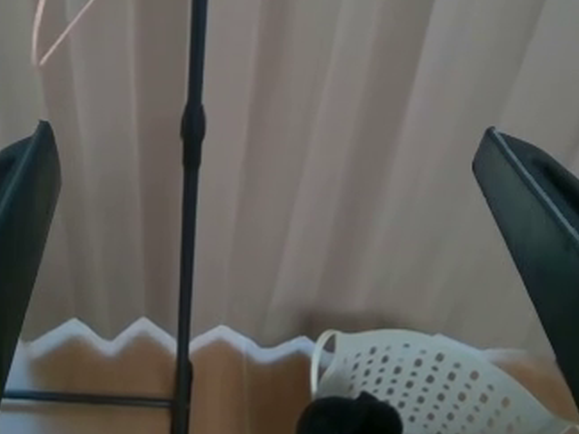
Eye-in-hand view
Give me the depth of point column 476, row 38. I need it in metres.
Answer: Roughly 0.93 m.
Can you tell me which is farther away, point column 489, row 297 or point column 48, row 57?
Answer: Point column 489, row 297.
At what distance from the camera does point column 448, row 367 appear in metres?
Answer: Roughly 1.24 m.
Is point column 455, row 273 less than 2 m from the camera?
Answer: Yes.
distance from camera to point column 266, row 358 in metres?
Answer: Roughly 1.48 m.
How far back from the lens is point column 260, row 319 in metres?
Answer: Roughly 1.44 m.
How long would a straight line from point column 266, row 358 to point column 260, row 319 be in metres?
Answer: Roughly 0.11 m.
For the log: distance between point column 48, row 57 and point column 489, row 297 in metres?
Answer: Roughly 1.13 m.
